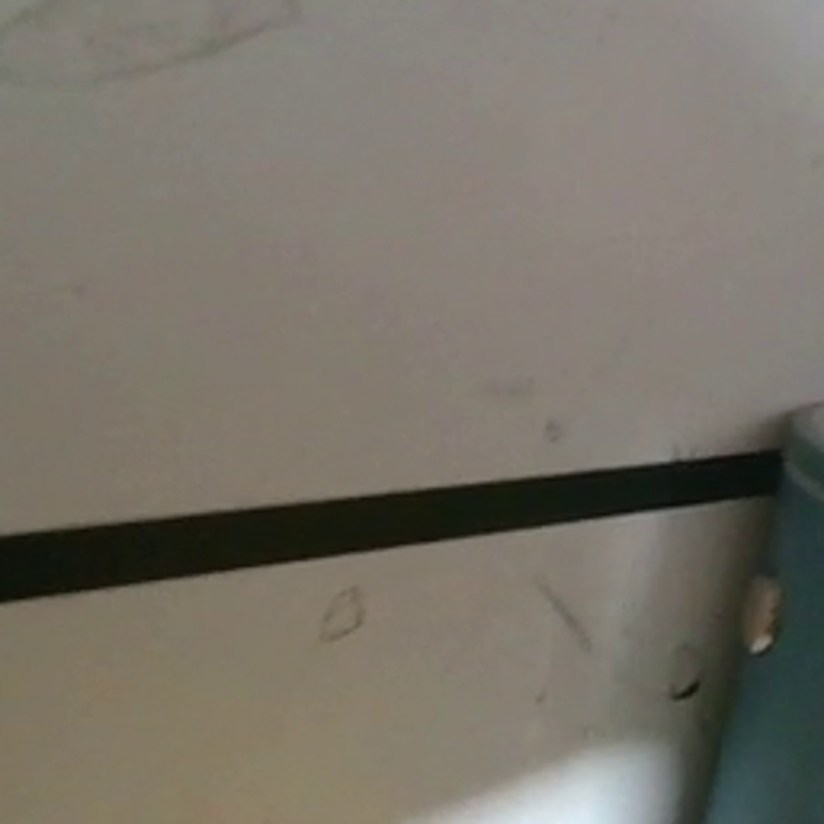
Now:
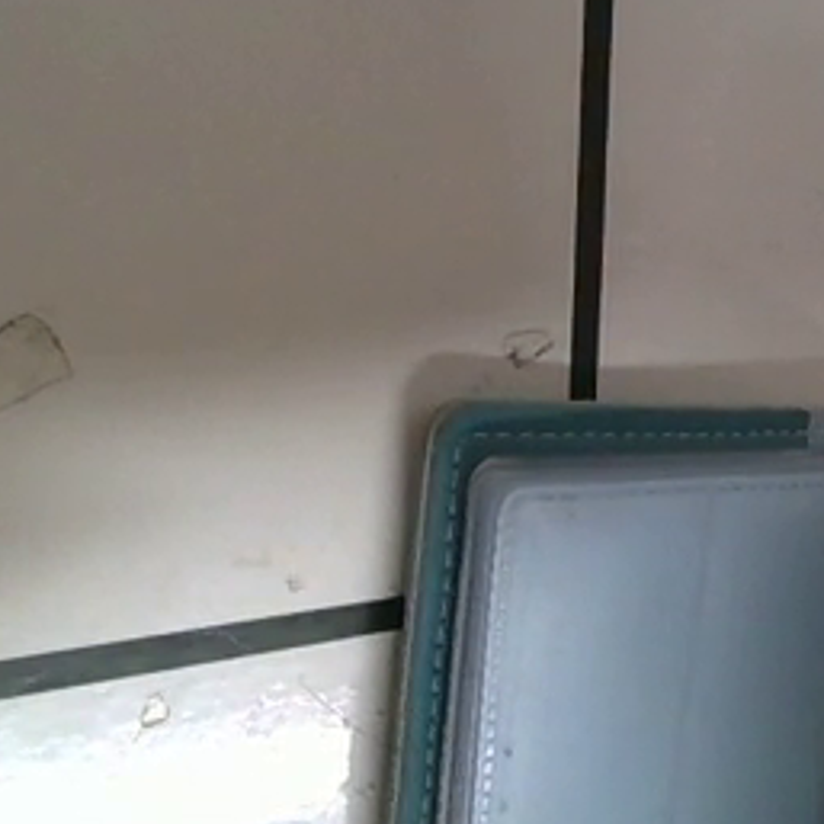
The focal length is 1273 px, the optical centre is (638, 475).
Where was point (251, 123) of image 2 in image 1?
out of view
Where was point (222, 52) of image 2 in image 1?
out of view
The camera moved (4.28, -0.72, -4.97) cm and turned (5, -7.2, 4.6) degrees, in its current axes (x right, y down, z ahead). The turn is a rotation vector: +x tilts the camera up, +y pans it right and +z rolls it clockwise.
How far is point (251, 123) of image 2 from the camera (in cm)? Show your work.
Match in image 1: out of view, so can't triangulate
Estimated depth ≈ 12.4 cm
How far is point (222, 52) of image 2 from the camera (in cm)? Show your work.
Match in image 1: out of view, so can't triangulate
Estimated depth ≈ 12.1 cm
